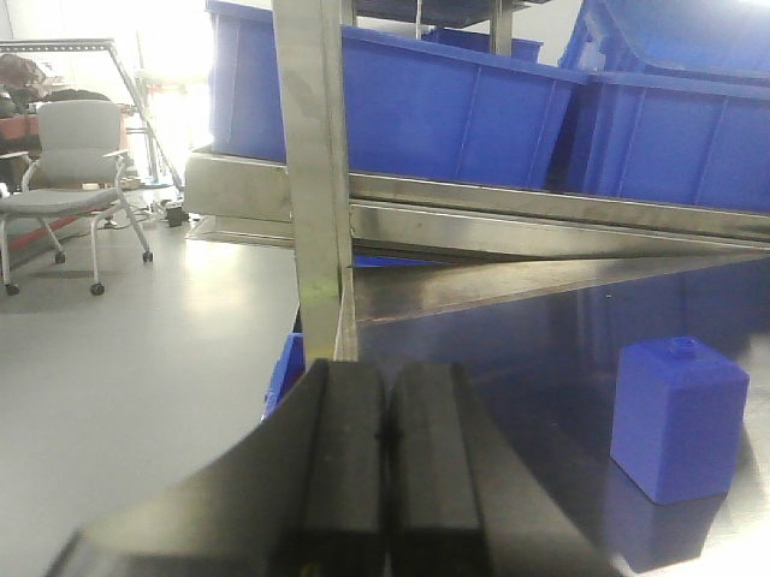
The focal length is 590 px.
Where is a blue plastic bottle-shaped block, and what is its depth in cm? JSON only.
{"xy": [680, 393], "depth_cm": 28.8}
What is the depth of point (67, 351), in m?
2.078
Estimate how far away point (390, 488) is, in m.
0.079
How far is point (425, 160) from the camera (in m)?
0.762
